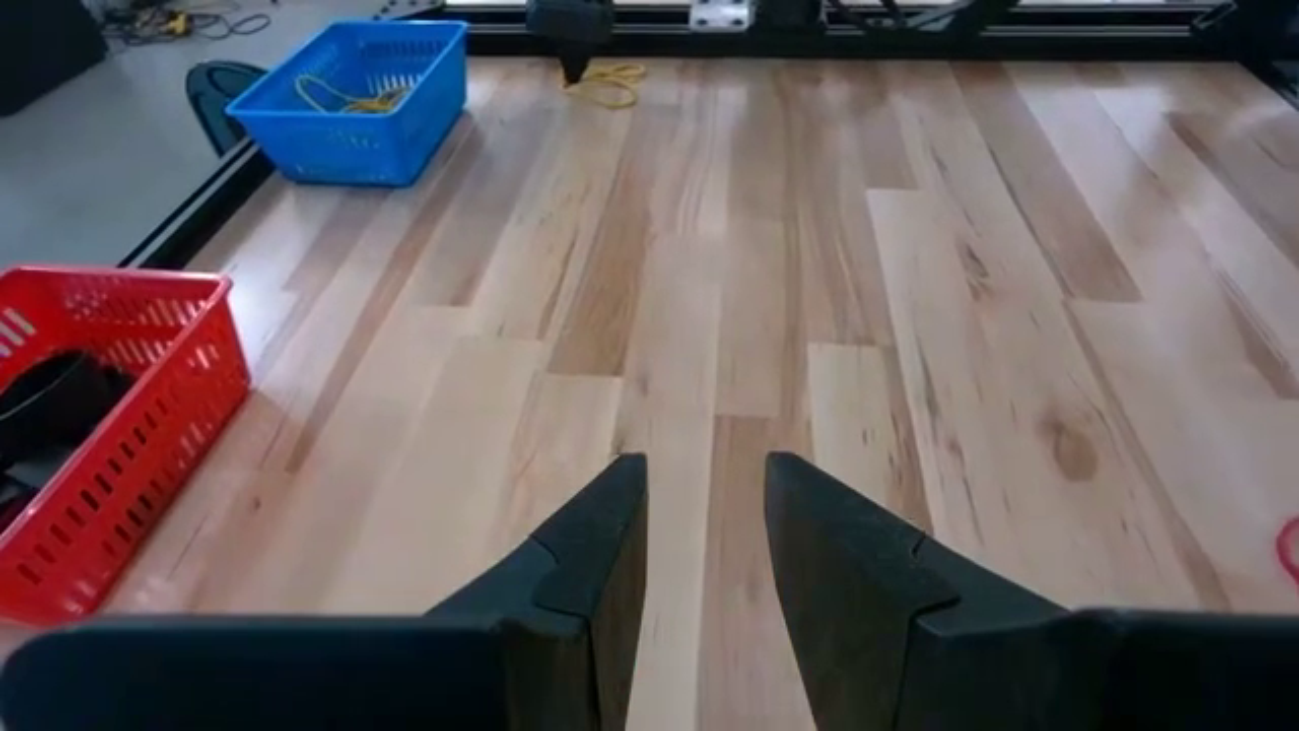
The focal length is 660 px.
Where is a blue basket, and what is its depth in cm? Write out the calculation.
Position in the image: (339, 149)
Edges: (230, 104), (463, 104)
Apparent size = 463 − 230 = 233 px
True size ≈ 15.3 cm
Distance = focal length × true size ÷ apparent size = 660 × 15.3 ÷ 233 = 43.3 cm
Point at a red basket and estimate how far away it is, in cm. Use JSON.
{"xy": [147, 317], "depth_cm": 30.0}
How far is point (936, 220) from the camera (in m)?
0.393
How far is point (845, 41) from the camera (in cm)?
54.6
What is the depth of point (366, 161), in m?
0.422
